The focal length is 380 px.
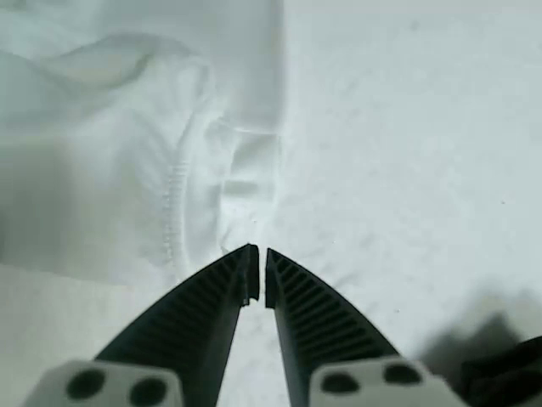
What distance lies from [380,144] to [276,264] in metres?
0.11

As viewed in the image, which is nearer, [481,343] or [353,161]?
[353,161]

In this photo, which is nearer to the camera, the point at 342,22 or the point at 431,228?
the point at 342,22

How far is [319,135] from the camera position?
0.20 meters

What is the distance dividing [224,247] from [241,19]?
0.381ft

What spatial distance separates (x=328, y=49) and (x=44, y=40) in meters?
0.13

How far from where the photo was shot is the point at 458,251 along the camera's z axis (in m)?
0.22

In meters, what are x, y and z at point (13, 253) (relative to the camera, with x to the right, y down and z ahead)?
(-0.133, 0.026, 0.202)

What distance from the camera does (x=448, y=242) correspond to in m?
0.22

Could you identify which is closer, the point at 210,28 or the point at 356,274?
the point at 210,28

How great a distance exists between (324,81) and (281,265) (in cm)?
11.0

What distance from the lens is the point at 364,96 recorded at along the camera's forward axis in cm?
19.9

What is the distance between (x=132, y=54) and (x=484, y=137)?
0.19 m

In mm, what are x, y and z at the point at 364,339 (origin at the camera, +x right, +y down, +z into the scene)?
(22, 32, 90)

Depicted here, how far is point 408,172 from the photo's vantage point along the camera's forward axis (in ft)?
0.69

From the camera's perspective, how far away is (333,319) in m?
0.10

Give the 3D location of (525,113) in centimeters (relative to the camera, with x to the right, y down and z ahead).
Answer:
(14.0, -5.0, 20.8)

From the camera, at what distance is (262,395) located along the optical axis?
0.23m

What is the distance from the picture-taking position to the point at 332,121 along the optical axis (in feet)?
0.66

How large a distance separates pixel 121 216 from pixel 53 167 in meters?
0.04

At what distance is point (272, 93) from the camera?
0.19 meters
